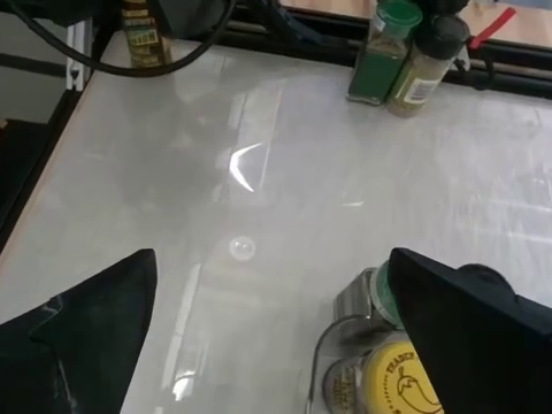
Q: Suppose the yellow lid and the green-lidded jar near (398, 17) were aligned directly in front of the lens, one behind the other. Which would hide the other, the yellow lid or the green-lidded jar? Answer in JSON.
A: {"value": "the yellow lid"}
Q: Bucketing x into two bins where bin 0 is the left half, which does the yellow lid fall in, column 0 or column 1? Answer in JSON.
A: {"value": "column 1"}
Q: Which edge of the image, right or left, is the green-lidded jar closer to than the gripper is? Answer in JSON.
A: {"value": "right"}
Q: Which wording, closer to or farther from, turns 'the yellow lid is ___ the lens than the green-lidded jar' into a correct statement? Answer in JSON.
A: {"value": "closer to"}
